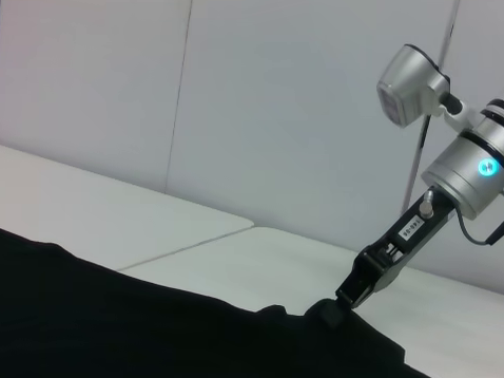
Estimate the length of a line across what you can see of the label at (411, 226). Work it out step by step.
Physical span: about 2.1 cm
Edge pixels: (401, 237), (420, 218)
Apparent span = sqrt((420 - 401)^2 + (237 - 218)^2) = 27 px
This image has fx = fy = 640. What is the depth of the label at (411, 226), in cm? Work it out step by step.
Distance = focal length * physical span / apparent span = 640 * 2.1 / 27 = 49.8 cm
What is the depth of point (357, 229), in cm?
87.3
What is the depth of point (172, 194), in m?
0.997
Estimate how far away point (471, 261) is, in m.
0.814
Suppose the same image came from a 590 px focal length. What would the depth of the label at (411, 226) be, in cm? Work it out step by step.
Distance = focal length * physical span / apparent span = 590 * 2.1 / 27 = 45.9 cm
